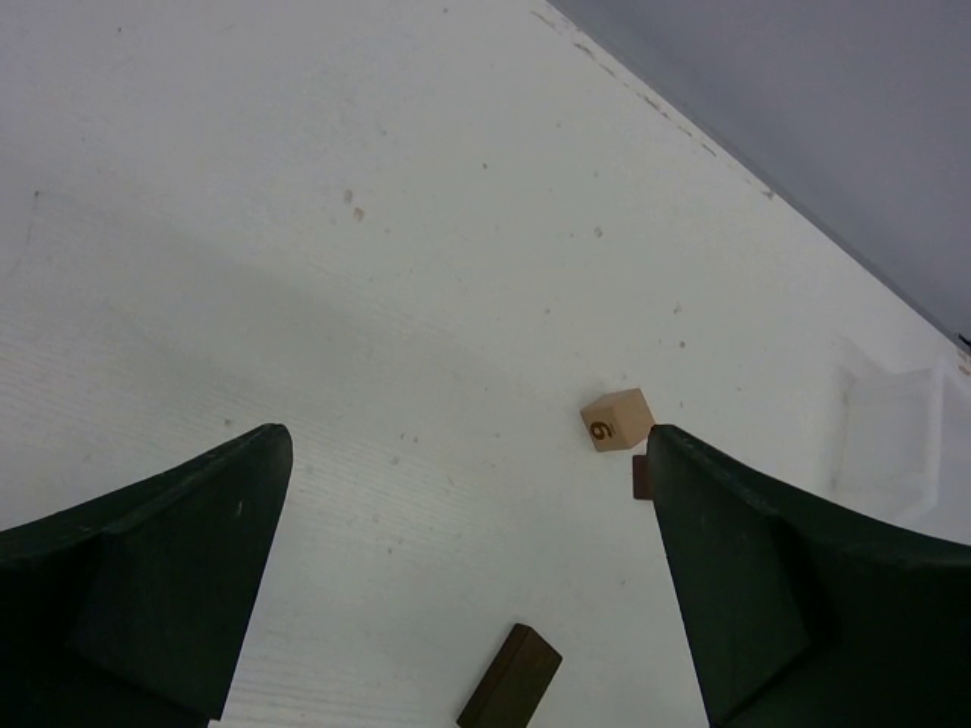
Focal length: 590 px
**Question:** Find the left/right offset of the tan cube located at (618, 420) relative to the tips of the gripper.
**Answer:** 8.5 centimetres right, more or less.

**Question:** Tell me whether the jaws would still fall short of the tan cube located at (618, 420) once pushed 9 centimetres along their axis. Answer yes or no.
**Answer:** yes

**Question:** tool tip to the dark brown block located at (510, 690), distance please
**Answer:** It measures 21.4 centimetres.

